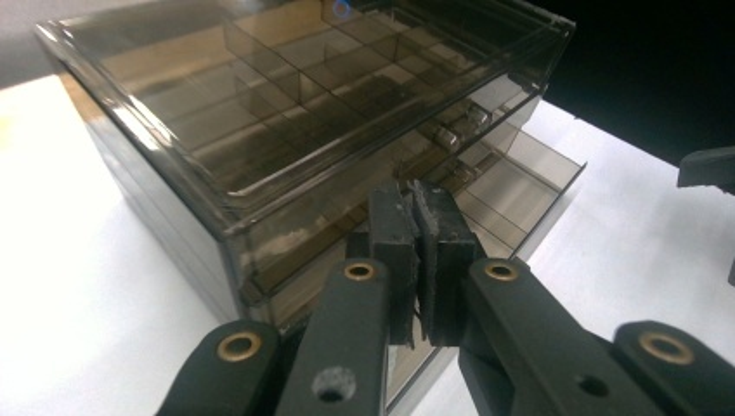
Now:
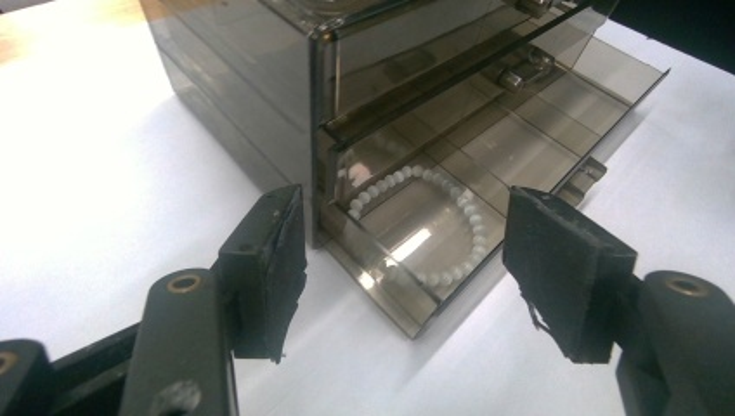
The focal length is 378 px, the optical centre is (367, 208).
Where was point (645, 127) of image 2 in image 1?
[572, 210]
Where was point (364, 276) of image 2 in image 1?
hidden
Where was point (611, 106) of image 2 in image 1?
[541, 192]
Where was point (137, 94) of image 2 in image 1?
[84, 196]
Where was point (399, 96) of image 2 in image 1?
[322, 239]
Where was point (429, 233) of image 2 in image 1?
hidden
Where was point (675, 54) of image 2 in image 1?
[599, 134]
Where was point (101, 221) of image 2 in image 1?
[35, 343]
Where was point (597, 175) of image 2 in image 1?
hidden
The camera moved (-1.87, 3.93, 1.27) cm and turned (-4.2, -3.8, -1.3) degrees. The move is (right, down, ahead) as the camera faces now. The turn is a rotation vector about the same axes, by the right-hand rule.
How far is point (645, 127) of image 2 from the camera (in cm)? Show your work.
In image 1: (572, 210)
Lens distortion: small
Corrected for the turn = (572, 210) rotated by (4.2, 3.8, 1.3) degrees = (606, 187)
Parallax in y = 187 - 127 = 60 px
Pixels from centre = 187 - 208 = -21 px
Depth = (focal length * move down - pixels from centre * move ahead) / parallax = (378 * 3.93 - (-21) * 1.27) / 60 = (1485.54 - (-26.67)) / 60 = 1512.21 / 60 = 25.2 cm
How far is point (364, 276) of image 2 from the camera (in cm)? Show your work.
In image 1: hidden, so can't triangulate
Estimated depth ≈ 16.2 cm
